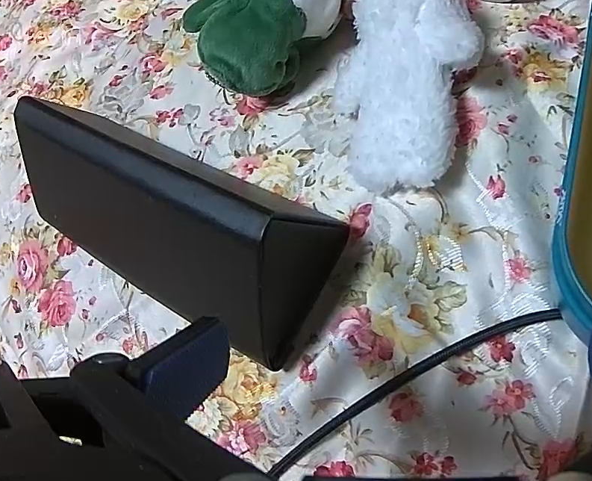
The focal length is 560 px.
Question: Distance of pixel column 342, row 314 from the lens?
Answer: About 21.7 cm.

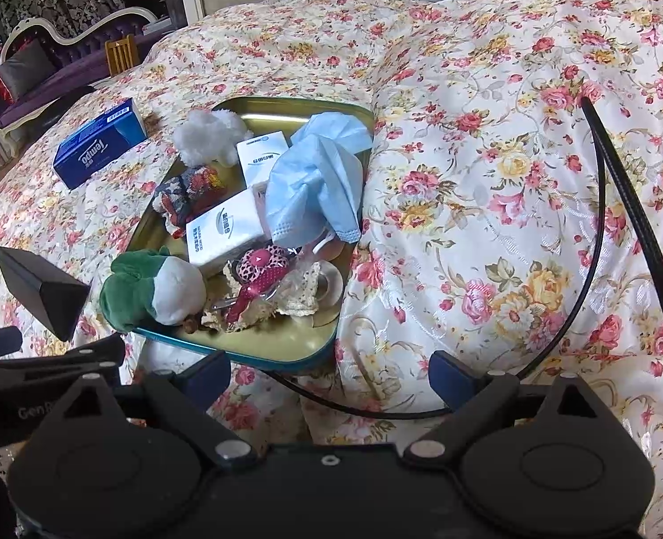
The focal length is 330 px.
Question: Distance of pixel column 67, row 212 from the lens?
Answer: About 35.8 cm.

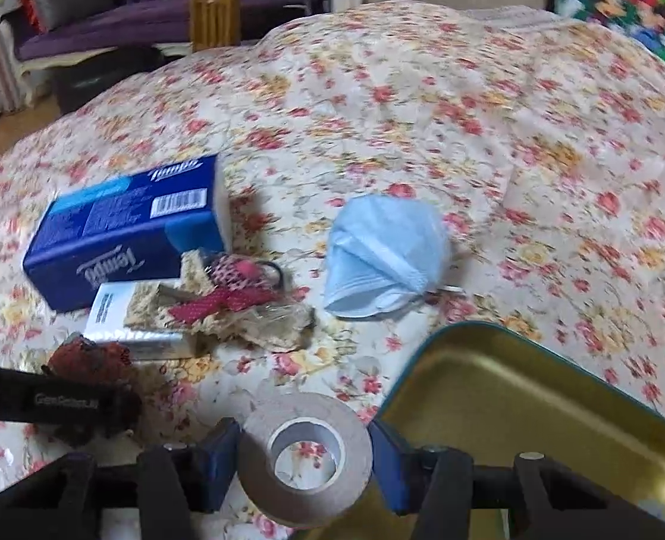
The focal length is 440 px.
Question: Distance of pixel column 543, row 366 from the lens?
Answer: About 21.8 cm.

